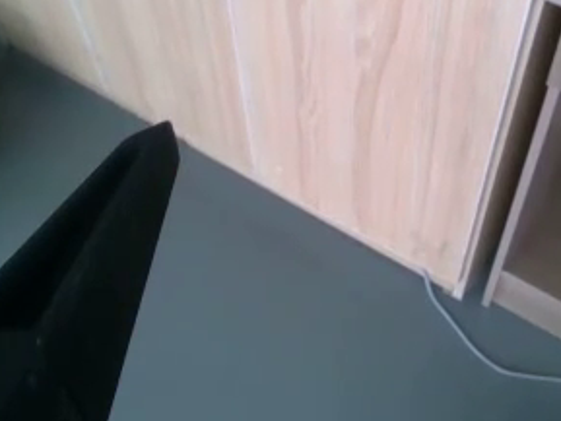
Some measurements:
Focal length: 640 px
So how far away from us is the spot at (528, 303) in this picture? About 1027 millimeters.
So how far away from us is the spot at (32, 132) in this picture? About 1421 millimeters.
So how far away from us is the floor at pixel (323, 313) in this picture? About 1126 millimeters.
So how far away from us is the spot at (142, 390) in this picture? About 1092 millimeters.
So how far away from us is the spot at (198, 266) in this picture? About 1207 millimeters.
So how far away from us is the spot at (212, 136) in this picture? About 1209 millimeters.
